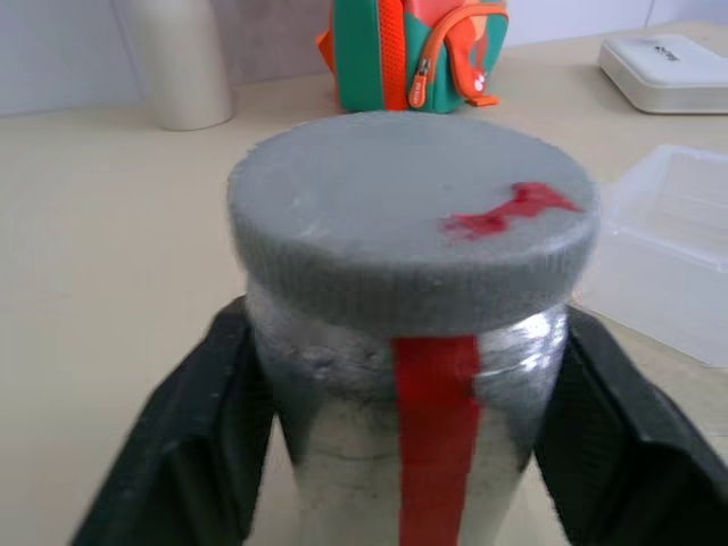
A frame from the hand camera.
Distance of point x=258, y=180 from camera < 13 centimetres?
Yes
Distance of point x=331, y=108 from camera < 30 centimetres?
No
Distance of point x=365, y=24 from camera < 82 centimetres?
Yes
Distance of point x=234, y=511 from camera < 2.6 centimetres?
No
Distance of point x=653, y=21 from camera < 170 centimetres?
Yes
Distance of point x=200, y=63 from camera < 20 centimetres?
No
